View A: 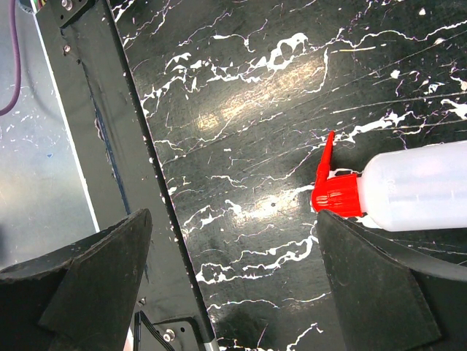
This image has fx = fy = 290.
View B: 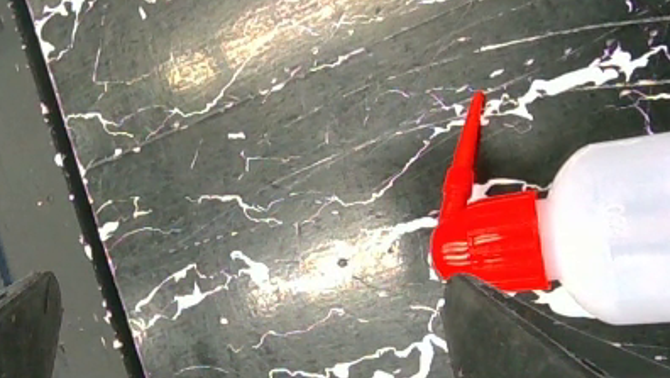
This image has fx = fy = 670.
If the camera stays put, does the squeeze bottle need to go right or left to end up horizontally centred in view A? Left
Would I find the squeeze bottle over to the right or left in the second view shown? Right
